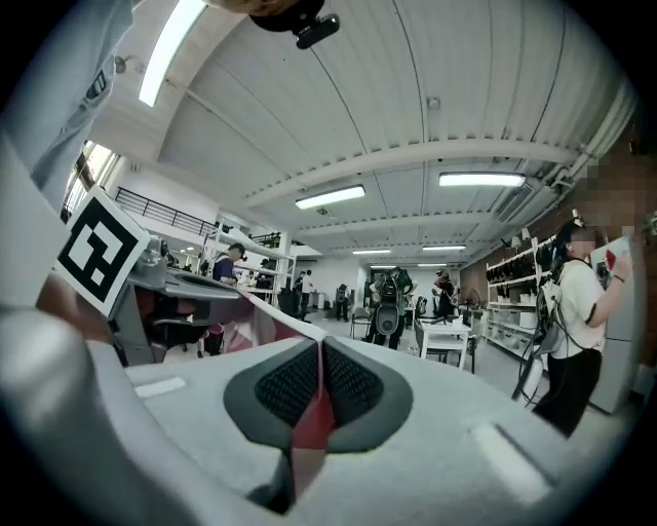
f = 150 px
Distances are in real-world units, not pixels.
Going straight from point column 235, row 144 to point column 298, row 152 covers 0.87 metres.
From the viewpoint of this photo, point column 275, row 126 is 1.42 metres away.
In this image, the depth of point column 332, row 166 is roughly 1.98 metres.
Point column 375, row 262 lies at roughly 5.09 metres from the camera.
